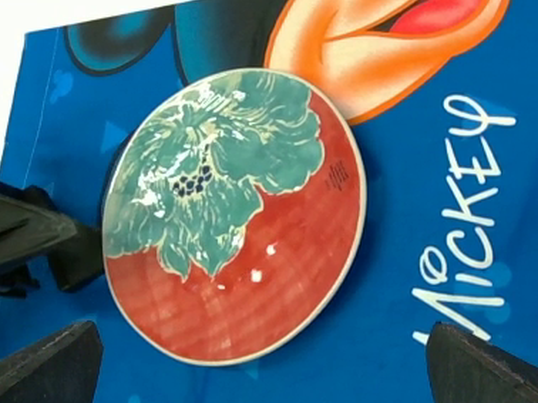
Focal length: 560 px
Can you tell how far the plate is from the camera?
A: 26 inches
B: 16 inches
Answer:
B
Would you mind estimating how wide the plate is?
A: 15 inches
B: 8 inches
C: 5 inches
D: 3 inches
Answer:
B
